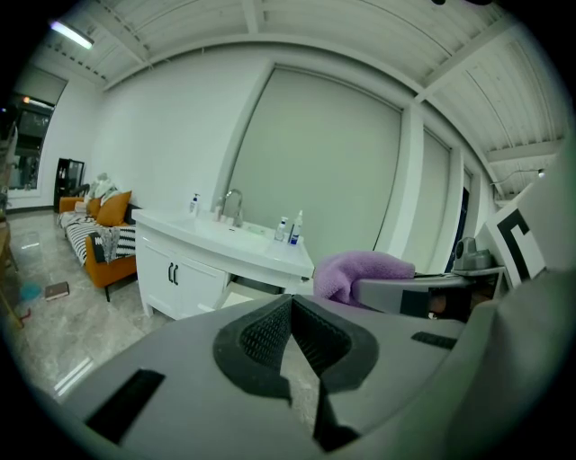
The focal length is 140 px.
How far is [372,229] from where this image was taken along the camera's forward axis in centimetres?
124.1

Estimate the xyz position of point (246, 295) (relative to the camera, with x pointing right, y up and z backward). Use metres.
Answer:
(-0.221, -0.337, -0.624)

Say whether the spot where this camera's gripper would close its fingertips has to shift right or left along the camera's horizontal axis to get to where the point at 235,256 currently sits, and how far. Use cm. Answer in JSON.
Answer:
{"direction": "left", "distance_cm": 23.0}

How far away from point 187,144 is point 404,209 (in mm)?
2033

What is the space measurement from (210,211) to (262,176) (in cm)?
52.7

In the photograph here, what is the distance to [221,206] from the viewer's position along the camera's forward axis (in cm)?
90.1

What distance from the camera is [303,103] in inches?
40.82

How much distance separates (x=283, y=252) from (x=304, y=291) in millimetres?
617

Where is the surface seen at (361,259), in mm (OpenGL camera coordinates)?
(73, -32, -128)

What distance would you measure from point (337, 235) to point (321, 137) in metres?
0.93

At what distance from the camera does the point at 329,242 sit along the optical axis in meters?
1.24

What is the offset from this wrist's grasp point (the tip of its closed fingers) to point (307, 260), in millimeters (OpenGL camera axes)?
(73, -99, -523)

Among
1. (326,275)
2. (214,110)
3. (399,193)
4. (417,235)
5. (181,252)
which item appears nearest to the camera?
(326,275)

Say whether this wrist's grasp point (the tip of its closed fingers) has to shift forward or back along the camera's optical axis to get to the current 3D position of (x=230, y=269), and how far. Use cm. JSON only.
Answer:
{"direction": "forward", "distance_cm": 45.9}

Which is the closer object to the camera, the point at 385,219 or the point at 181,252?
the point at 181,252

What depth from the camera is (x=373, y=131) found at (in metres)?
1.09

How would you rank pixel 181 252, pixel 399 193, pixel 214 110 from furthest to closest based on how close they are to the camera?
pixel 399 193 → pixel 214 110 → pixel 181 252

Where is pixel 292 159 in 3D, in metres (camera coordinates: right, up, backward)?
(0.024, 0.606, -1.117)

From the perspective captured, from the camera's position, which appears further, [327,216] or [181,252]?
[327,216]

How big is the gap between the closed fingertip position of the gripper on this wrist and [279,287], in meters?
0.58

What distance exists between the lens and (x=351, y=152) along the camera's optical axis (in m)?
1.12

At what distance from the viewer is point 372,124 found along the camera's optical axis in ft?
3.52

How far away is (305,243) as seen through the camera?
1.23m

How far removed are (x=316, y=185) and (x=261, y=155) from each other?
0.55 meters

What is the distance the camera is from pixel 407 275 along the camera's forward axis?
10.5 centimetres

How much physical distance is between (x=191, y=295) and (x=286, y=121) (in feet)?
4.95

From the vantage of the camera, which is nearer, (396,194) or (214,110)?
(214,110)
